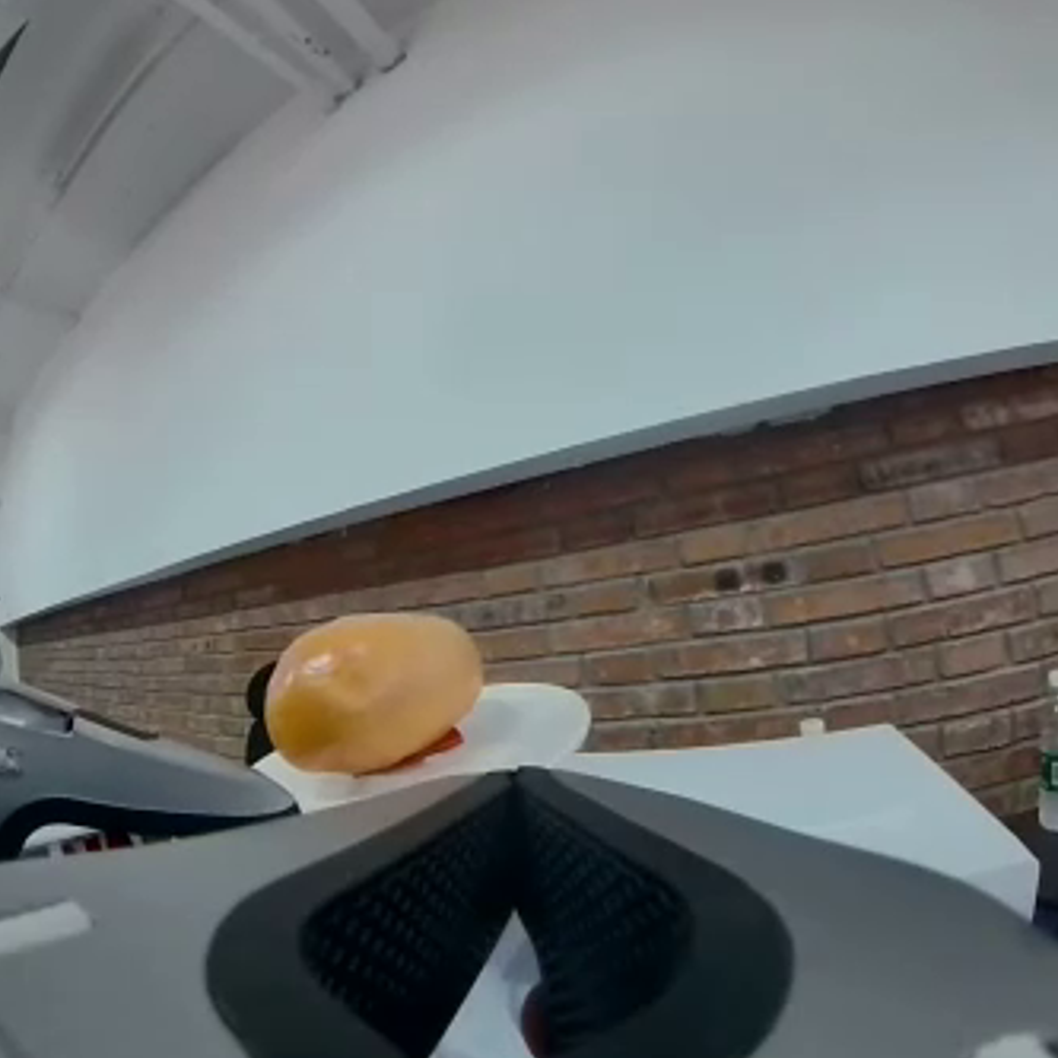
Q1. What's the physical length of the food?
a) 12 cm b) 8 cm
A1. b

